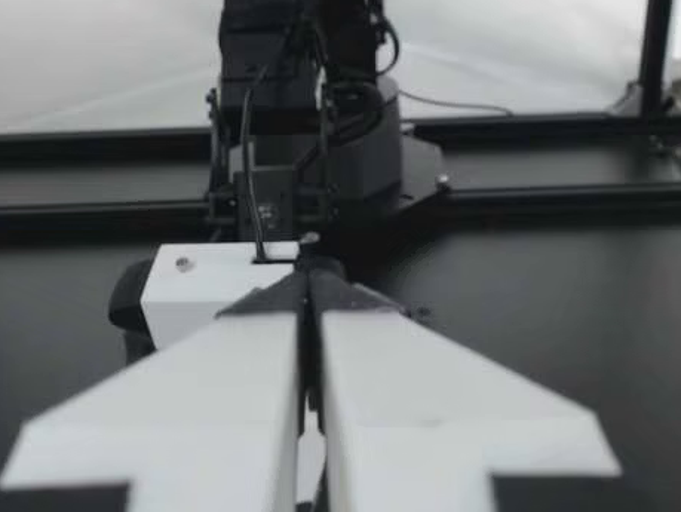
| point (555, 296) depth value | 664mm |
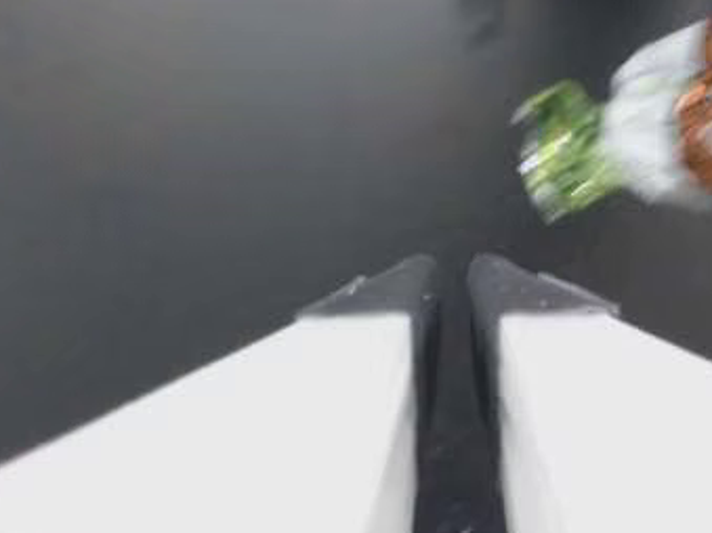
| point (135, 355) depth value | 351mm |
